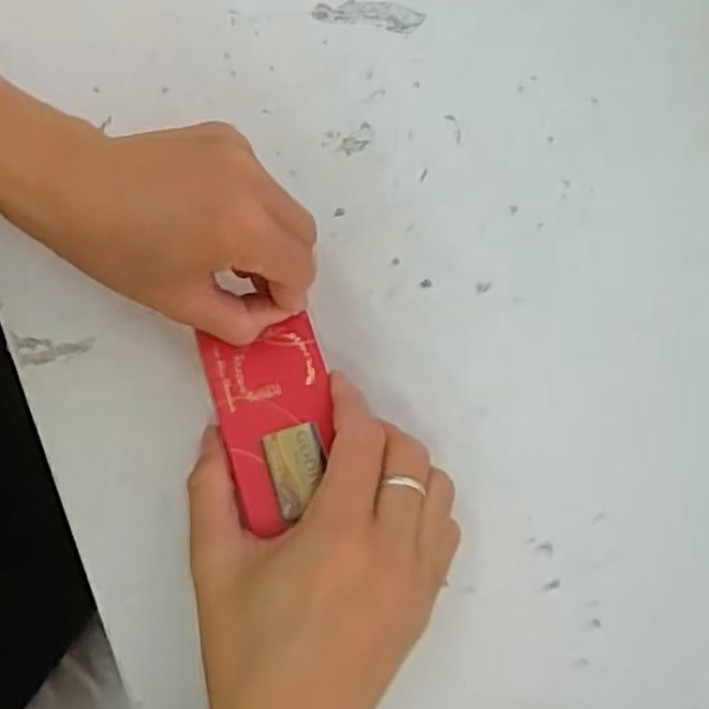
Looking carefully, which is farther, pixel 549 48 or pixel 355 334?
pixel 549 48

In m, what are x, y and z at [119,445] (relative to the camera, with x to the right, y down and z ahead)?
(-0.110, 0.040, 0.345)

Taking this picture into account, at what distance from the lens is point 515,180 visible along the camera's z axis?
409mm

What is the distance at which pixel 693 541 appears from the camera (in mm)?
384

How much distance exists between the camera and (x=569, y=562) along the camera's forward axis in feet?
1.21

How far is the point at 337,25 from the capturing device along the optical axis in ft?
1.36

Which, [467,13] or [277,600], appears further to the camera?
[467,13]

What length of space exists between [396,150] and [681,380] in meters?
0.18

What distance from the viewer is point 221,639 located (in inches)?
11.11

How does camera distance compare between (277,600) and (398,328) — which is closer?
(277,600)

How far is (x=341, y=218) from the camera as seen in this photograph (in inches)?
15.11

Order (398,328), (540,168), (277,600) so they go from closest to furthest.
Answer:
(277,600)
(398,328)
(540,168)

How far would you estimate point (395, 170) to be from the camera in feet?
1.30

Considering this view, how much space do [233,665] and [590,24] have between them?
39.7 centimetres

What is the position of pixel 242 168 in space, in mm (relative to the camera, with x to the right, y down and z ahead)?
(-41, -69, 261)

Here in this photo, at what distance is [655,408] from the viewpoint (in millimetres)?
398

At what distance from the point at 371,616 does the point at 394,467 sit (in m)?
0.05

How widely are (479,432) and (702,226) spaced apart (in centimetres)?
17.4

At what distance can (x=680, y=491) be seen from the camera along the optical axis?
389 mm

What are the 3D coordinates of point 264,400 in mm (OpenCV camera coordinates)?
(-40, 17, 322)

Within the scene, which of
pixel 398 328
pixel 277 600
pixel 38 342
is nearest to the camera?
pixel 277 600

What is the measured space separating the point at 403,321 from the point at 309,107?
0.13 m

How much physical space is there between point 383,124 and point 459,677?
260 mm
